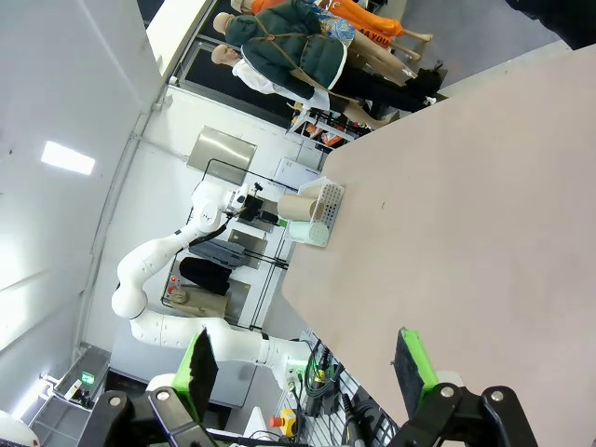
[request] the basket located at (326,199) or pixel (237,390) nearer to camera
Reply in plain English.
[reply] The basket located at (326,199), it seems.
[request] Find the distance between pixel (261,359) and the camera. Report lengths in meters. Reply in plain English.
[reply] Roughly 1.09 m from the viewpoint.
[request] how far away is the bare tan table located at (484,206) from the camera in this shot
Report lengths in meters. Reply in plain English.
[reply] Somewhere near 0.45 m.
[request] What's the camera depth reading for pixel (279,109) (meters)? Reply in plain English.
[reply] Close to 4.21 m.
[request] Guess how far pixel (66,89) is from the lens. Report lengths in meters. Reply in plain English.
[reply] The camera is 1.83 m from pixel (66,89).
